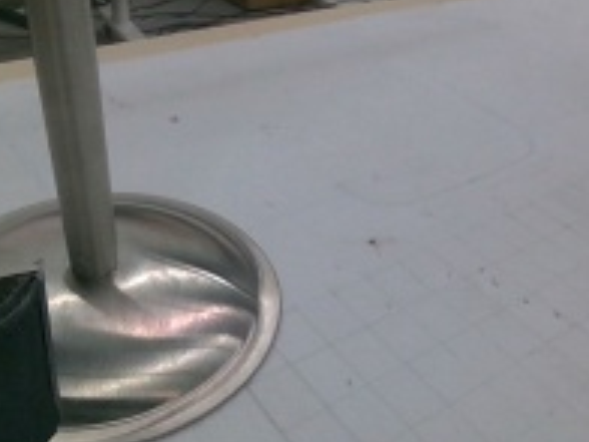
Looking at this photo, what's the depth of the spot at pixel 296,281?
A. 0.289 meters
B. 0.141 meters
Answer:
A
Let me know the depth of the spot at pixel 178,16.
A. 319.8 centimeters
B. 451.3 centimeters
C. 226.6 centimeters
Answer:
C
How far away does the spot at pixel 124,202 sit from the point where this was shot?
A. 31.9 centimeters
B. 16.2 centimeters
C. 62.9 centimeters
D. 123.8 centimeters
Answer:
A
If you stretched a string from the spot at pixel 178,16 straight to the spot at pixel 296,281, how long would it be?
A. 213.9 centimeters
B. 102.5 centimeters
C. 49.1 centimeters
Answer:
A
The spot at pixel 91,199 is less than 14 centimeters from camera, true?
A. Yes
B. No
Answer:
B
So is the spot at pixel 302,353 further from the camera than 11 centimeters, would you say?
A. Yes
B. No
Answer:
A
